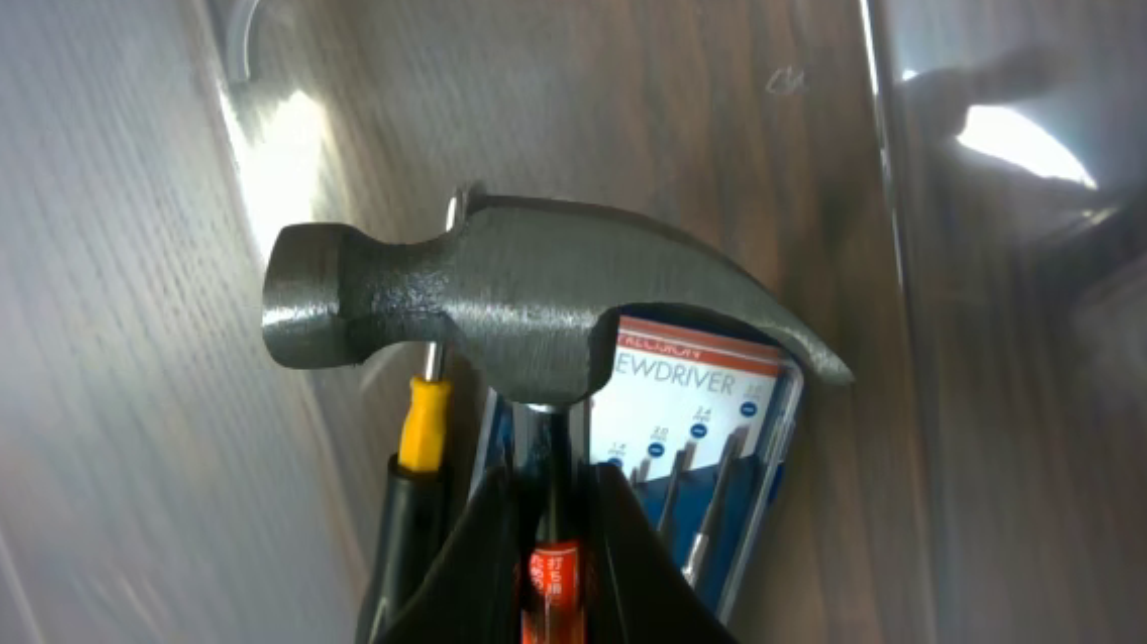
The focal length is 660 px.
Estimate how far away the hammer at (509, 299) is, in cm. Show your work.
True size ≈ 7.1 cm
Edge pixels: (267, 272), (813, 333)
Apparent size = √((813 - 267)² + (333 - 272)²) = 549 px
Distance = focal length × true size / apparent size = 660 × 7.1 / 549 = 8.5 cm
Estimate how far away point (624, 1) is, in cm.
15.5
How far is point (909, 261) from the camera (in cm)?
16.1
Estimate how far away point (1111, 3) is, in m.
0.14
